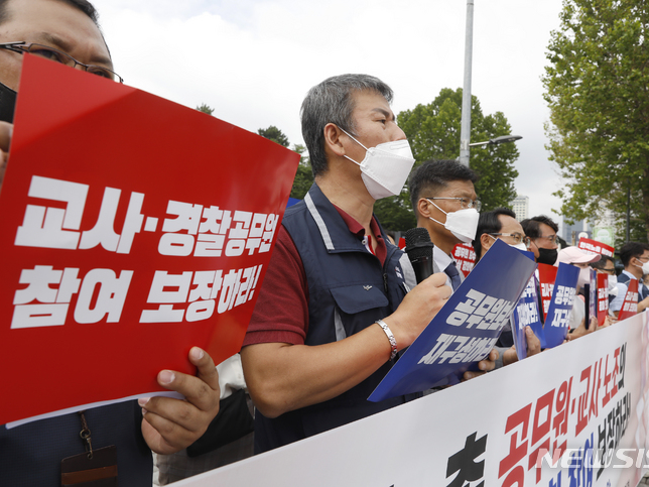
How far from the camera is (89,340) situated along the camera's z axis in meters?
0.63

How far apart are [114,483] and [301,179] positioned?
31215mm

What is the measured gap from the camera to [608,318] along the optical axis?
4643 mm

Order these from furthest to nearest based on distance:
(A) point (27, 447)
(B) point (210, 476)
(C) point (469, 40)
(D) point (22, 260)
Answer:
(C) point (469, 40), (A) point (27, 447), (B) point (210, 476), (D) point (22, 260)

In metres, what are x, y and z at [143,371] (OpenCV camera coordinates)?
(-0.29, 0.20, 0.73)

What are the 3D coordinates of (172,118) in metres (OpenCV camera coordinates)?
(-0.21, -0.18, 0.64)

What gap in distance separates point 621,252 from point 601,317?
10.9 feet

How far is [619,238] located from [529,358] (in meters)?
32.5

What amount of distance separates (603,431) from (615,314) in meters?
4.04

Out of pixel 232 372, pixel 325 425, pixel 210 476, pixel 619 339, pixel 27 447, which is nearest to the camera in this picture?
pixel 210 476

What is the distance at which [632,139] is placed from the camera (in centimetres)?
1662

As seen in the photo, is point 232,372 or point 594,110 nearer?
point 232,372

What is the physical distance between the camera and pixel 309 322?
56.7 inches

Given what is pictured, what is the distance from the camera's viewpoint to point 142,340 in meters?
0.70

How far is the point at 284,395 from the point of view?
1.24 meters

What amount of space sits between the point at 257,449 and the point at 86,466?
27.2 inches

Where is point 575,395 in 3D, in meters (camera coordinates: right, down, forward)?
(1.19, 0.72, 2.16)

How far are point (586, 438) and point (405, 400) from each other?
130 centimetres

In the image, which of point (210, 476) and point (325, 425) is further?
point (325, 425)

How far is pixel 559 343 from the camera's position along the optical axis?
9.02 ft

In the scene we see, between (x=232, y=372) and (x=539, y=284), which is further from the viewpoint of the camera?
(x=539, y=284)

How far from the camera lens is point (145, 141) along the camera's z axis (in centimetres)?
62

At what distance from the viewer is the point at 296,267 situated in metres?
1.41
